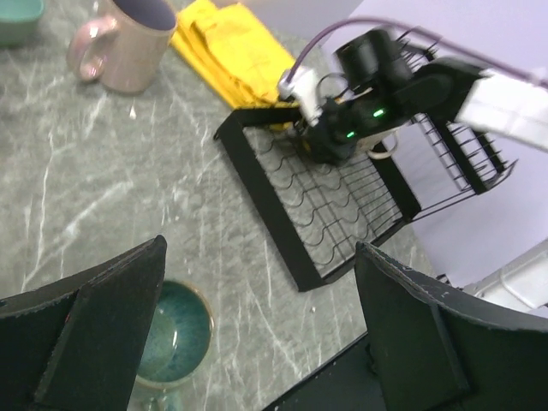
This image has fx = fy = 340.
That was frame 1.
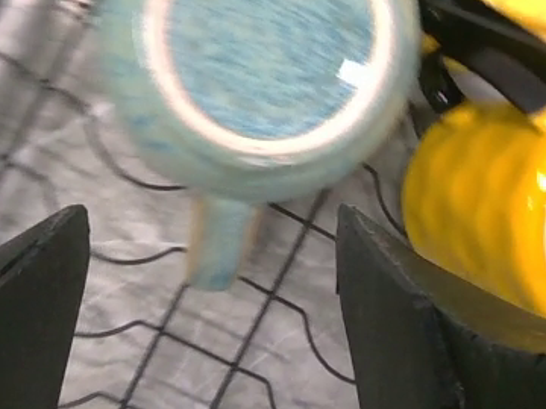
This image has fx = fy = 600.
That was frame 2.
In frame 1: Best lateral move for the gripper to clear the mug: right.
